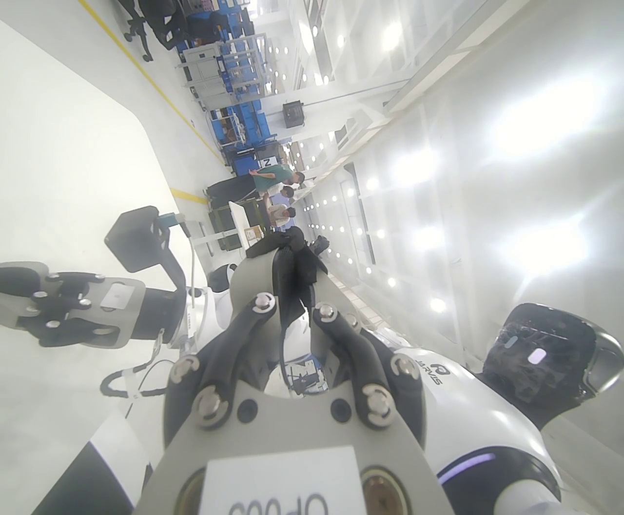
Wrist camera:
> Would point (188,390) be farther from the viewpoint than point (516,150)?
no
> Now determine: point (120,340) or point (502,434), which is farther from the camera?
point (502,434)
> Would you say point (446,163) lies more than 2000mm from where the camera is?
yes
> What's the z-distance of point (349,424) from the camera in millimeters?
59mm
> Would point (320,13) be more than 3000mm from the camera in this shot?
yes
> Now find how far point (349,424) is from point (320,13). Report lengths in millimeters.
7322mm
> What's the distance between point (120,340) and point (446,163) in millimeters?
5159mm
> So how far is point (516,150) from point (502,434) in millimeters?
4279mm
